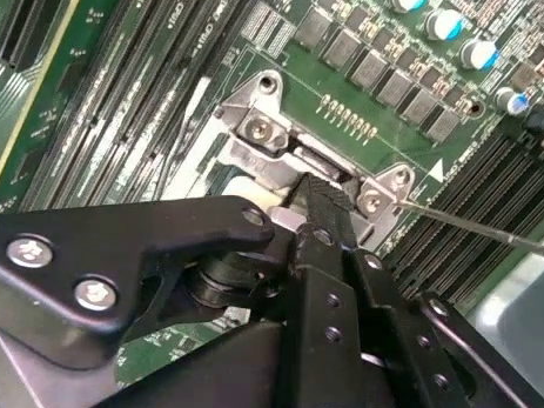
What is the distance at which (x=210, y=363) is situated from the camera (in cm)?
7.5

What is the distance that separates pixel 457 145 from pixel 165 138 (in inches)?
3.92

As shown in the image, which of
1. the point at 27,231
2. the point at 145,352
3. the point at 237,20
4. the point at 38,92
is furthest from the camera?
the point at 145,352

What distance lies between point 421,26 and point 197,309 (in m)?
0.108

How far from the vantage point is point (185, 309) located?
10.9 centimetres

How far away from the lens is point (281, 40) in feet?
0.480

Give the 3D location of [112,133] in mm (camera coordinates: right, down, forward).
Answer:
(-52, -23, 154)

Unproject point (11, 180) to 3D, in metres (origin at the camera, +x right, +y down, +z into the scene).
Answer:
(-0.076, -0.007, 0.138)

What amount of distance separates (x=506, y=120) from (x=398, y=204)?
4.5cm

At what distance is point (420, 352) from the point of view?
9.1 centimetres

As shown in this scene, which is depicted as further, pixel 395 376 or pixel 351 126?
pixel 351 126

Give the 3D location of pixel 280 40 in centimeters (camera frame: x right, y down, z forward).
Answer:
(0.3, -5.0, 14.6)

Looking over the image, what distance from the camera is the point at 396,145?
0.524ft

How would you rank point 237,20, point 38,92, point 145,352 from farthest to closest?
point 145,352
point 237,20
point 38,92

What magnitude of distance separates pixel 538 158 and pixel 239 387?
0.129 m

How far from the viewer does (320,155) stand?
15.7 cm

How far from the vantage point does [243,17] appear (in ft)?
0.468

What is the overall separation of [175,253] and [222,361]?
2.6 centimetres

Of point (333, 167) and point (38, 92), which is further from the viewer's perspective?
point (333, 167)

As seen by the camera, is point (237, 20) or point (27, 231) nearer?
point (27, 231)

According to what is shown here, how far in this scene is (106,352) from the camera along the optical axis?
0.230 ft

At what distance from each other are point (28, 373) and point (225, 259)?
5.0cm

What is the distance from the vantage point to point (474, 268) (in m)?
0.178
